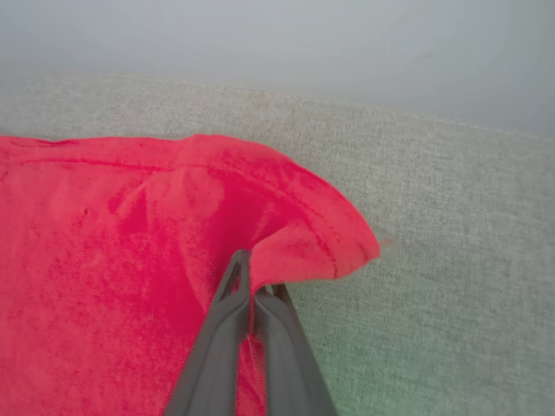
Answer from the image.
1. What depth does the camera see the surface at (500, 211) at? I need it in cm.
about 14.9 cm
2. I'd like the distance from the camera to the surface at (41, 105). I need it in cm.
about 18.1 cm
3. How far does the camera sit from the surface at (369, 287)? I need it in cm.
about 14.1 cm
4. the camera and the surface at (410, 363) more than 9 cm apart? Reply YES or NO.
YES
